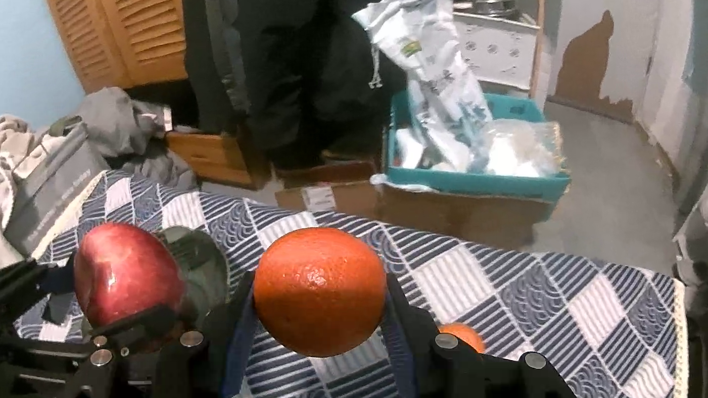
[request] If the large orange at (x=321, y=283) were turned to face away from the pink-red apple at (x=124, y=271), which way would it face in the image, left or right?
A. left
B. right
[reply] B
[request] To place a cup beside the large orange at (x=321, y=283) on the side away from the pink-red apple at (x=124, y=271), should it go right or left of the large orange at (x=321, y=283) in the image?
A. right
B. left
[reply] A
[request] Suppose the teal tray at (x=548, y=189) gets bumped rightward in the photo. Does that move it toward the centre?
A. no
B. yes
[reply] A
